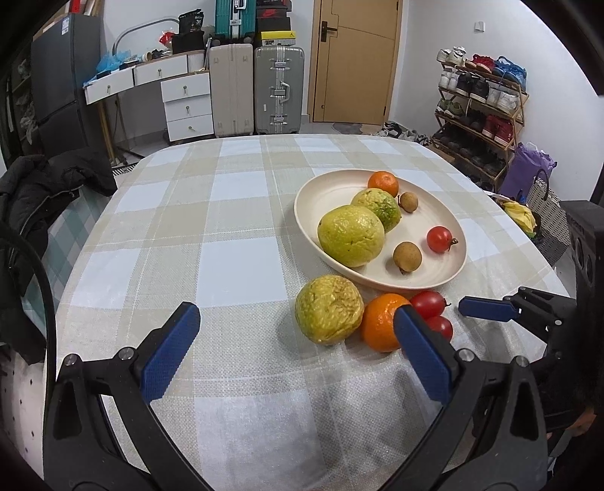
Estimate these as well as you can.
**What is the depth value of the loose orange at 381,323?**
165 mm

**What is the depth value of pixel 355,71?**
2537 mm

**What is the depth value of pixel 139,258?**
239 mm

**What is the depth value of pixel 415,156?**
540 mm

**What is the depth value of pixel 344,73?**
2545 mm

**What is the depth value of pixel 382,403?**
143 mm

